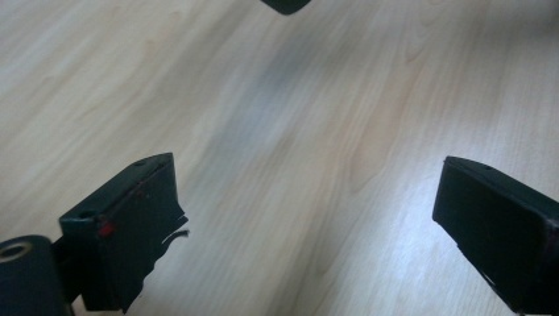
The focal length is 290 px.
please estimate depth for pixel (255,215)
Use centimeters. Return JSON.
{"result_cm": 19.4}

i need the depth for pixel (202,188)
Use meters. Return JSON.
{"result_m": 0.204}

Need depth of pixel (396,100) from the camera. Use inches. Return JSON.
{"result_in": 8.9}

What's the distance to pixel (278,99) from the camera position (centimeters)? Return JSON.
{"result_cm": 23.2}

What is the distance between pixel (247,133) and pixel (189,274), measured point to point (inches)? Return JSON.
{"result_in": 4.2}

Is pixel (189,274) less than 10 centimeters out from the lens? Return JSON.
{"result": false}

